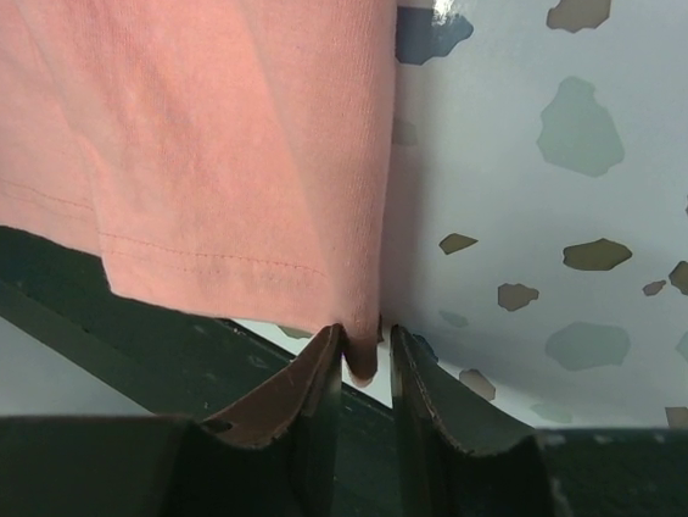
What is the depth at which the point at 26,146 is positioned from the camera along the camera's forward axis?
17.9 centimetres

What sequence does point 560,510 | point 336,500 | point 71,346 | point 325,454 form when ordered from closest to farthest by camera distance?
point 560,510, point 325,454, point 336,500, point 71,346

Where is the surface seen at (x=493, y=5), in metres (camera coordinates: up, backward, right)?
(0.046, -0.088, 0.028)

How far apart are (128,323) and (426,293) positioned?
0.16m

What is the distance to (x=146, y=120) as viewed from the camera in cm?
13.3

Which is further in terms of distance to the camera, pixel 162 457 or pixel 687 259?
pixel 687 259

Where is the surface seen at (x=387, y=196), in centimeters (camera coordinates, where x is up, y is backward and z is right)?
(1.6, -12.3, 1.1)

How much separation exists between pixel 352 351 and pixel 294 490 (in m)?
0.08

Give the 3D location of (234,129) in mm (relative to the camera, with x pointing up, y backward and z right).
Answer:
(33, -127, -28)

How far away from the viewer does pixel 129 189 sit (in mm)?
147

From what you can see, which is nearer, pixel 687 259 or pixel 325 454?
pixel 687 259

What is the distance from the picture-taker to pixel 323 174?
114 mm

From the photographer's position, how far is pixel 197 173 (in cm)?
13.8

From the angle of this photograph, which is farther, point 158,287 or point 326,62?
point 158,287

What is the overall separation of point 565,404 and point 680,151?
0.08 m

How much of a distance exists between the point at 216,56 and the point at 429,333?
0.308 feet

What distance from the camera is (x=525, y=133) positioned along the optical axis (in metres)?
0.10

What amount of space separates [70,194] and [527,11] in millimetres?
166

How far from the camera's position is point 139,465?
3.3 cm

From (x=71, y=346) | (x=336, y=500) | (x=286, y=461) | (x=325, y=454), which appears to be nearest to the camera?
(x=286, y=461)

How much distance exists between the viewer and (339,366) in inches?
5.51

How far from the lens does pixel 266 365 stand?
0.19 meters
